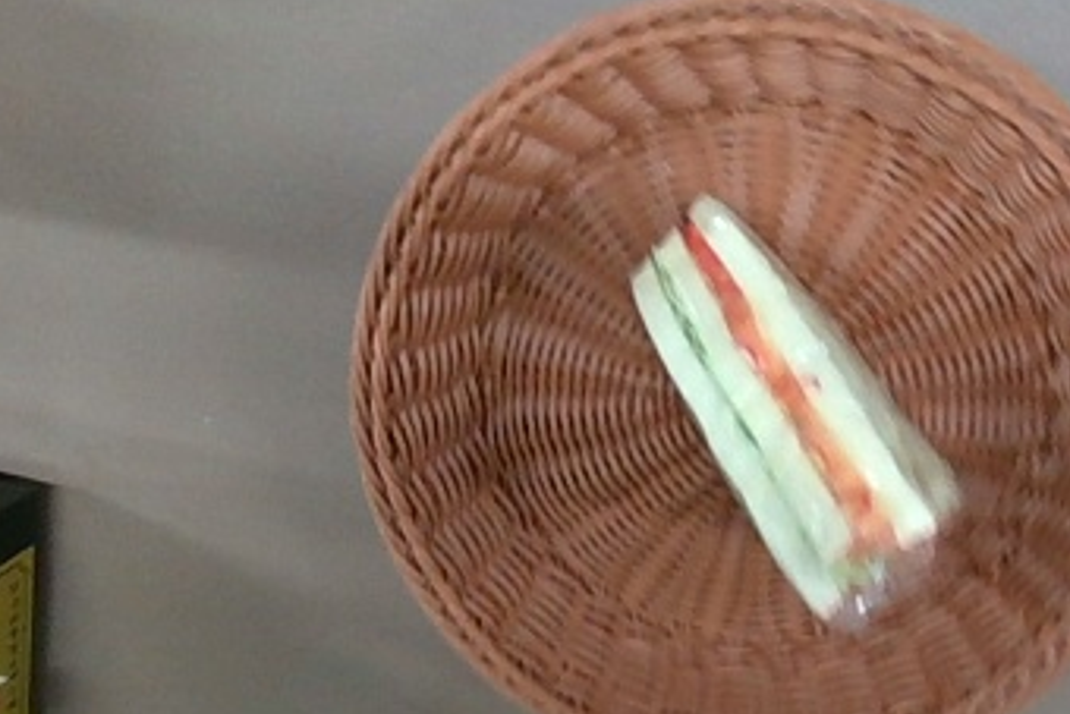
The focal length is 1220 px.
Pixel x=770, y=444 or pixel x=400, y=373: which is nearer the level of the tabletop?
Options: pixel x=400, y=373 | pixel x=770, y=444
pixel x=400, y=373
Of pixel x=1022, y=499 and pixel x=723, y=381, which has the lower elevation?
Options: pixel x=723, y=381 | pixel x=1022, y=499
pixel x=1022, y=499
